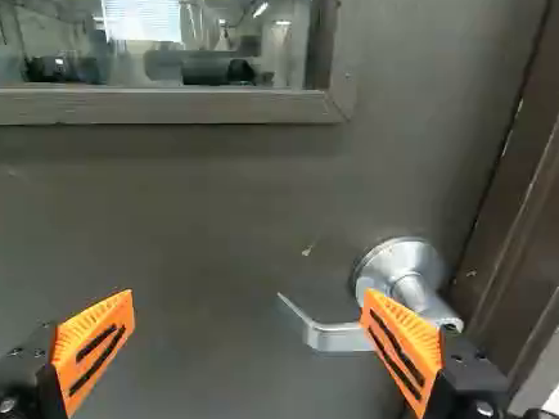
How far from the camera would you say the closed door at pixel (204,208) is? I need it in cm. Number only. 23.9
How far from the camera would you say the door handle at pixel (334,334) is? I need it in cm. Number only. 22.9
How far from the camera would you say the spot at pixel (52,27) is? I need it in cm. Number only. 18.6
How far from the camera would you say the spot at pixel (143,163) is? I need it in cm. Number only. 21.6
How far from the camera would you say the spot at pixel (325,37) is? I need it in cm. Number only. 21.3
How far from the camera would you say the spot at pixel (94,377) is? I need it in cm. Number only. 13.3
